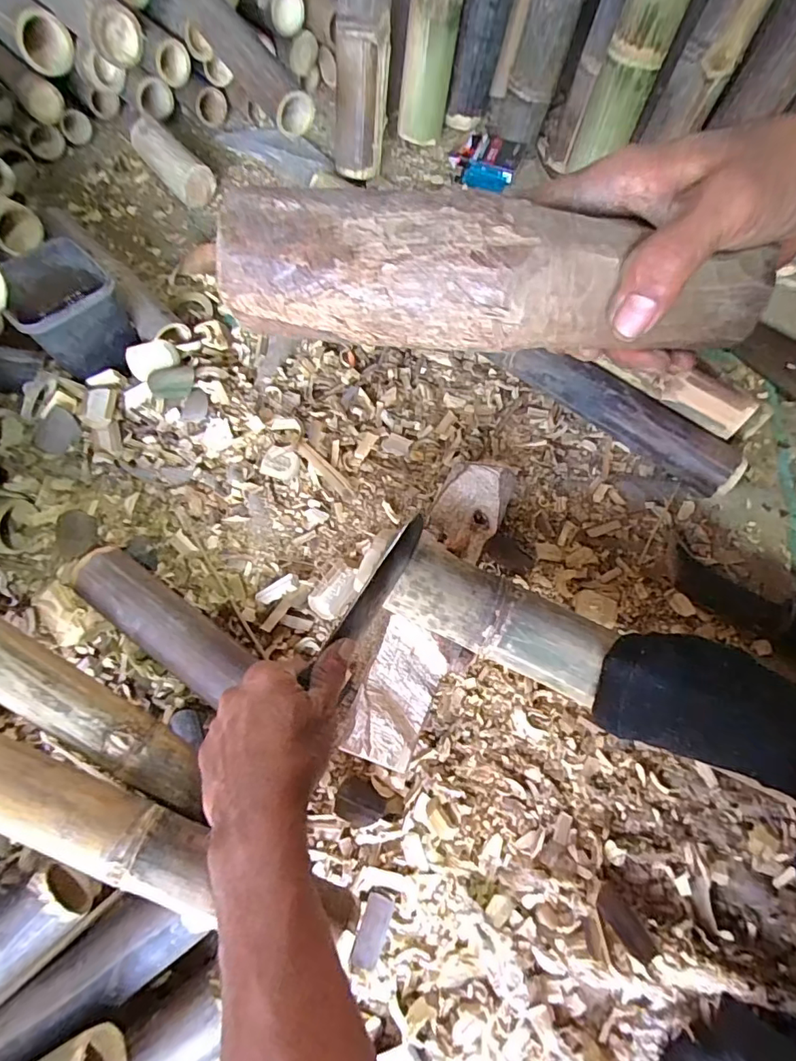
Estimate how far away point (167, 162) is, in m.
0.739
